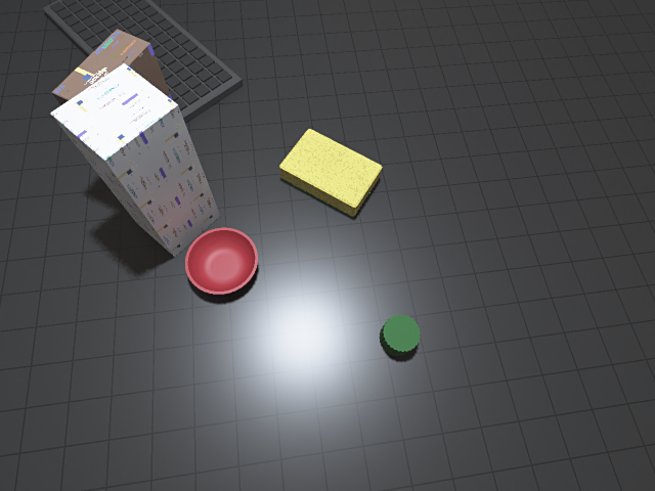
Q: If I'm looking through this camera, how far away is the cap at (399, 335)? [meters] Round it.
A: Along the camera's viewing axis, the cap at (399, 335) is 0.45m out.
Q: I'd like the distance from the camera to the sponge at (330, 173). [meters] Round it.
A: From the look of it, the sponge at (330, 173) is 0.52m from the camera.
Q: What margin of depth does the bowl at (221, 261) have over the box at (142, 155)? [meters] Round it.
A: Depth-wise, the bowl at (221, 261) exceeds the box at (142, 155) by 0.14m.
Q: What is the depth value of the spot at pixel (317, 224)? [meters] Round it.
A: Measured from the camera, the spot at pixel (317, 224) is 0.53m away.
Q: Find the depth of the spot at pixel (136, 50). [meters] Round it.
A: Looking through the camera, the spot at pixel (136, 50) is about 0.40m away.
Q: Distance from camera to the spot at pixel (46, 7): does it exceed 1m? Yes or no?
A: no
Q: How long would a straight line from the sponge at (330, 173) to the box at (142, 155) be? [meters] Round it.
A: The distance separating the sponge at (330, 173) and the box at (142, 155) is roughly 0.23m.
